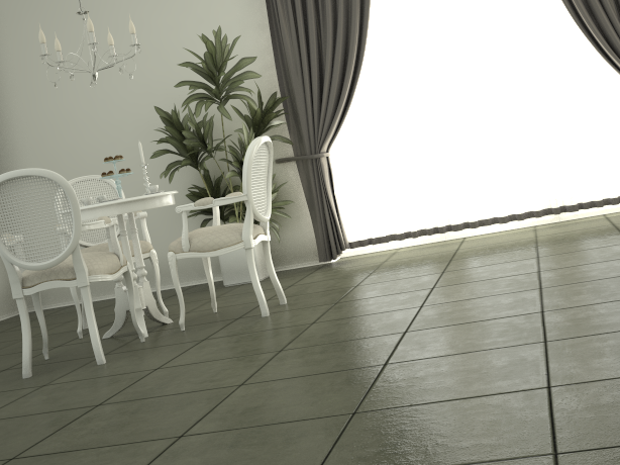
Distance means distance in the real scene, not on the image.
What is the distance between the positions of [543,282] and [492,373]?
1.74 meters

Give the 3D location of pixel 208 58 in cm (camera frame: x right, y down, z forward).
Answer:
(-79, -136, 698)

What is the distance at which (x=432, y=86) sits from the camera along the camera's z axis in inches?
291

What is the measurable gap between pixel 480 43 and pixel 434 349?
4.38m

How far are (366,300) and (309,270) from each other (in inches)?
92.1

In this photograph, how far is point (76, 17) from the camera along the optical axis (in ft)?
26.8

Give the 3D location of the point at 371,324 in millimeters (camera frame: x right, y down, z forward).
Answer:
(299, 449, 4369)

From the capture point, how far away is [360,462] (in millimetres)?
2371

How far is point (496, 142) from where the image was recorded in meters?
7.35

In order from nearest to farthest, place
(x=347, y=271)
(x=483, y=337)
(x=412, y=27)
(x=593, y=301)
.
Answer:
(x=483, y=337) < (x=593, y=301) < (x=347, y=271) < (x=412, y=27)

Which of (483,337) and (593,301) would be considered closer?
(483,337)

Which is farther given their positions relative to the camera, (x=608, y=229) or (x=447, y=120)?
(x=447, y=120)

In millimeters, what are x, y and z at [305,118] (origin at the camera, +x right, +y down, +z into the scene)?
(-38, -959, 7498)

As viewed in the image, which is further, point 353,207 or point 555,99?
point 353,207

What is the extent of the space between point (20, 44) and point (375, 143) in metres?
3.43

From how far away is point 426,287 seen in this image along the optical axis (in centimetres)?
525

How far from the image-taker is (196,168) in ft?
24.7

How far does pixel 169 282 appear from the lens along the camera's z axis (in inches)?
323

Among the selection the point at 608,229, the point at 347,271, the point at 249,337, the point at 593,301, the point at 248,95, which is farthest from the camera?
the point at 248,95

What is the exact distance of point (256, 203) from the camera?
543 cm

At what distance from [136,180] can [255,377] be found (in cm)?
482

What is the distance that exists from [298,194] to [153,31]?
6.43ft

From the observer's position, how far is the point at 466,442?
236 cm
